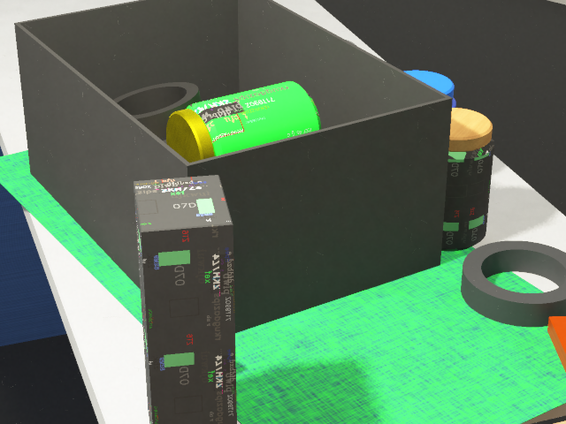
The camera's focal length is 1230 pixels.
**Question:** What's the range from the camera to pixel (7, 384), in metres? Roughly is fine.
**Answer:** 2.4

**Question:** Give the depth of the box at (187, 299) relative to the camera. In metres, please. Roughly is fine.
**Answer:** 0.8

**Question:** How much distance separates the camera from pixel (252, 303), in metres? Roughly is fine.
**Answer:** 1.0

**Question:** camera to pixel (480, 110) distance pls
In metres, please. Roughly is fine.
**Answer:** 3.5

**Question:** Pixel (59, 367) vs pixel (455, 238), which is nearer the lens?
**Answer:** pixel (455, 238)

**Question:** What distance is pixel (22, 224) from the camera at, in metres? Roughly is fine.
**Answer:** 2.4

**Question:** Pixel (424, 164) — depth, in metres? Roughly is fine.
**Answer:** 1.1

